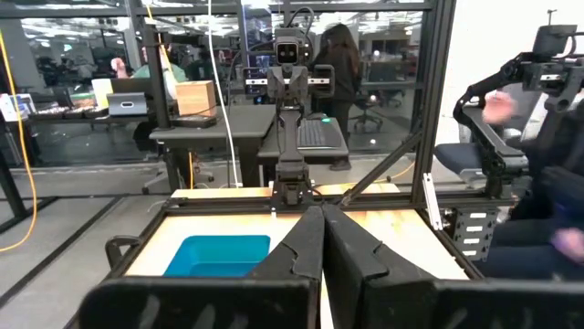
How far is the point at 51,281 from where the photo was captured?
5.848 ft

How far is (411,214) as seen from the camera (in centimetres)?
82.2

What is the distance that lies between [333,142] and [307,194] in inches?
15.99

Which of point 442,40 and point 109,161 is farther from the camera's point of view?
point 109,161

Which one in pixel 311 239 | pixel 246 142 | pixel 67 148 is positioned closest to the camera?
pixel 311 239

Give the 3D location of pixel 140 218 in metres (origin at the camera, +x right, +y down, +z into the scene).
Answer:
(-1.282, 0.427, 2.433)

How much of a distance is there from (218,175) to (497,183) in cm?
223.3

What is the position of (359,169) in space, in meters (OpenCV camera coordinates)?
(0.702, 0.024, 3.231)

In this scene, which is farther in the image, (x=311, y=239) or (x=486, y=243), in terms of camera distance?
(x=486, y=243)

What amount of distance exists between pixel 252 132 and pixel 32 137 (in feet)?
11.607

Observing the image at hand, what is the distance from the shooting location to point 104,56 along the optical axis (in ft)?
9.288

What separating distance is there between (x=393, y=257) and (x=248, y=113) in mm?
1425

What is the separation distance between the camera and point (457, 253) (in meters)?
0.661

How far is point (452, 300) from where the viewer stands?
0.117 ft

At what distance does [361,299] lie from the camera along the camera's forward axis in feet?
0.220

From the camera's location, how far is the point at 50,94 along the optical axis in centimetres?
198.7

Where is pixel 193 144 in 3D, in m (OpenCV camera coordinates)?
(-0.397, -0.088, 1.162)

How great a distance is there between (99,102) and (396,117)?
2997 millimetres

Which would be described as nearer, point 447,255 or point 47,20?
point 447,255

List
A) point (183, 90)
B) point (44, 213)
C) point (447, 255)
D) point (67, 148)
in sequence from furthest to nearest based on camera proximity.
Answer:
point (67, 148)
point (44, 213)
point (183, 90)
point (447, 255)

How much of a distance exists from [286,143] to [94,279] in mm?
1738

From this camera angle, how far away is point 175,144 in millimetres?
1164

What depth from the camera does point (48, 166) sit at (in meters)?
3.424
